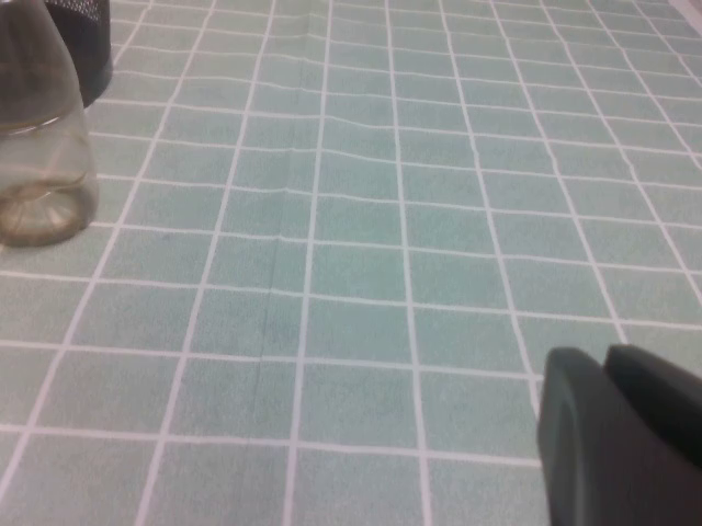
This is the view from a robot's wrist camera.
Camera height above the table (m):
0.219
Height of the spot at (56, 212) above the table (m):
0.017
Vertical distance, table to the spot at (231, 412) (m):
0.000
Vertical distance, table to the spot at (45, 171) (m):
0.041
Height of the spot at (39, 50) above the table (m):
0.093
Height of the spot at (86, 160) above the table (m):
0.035
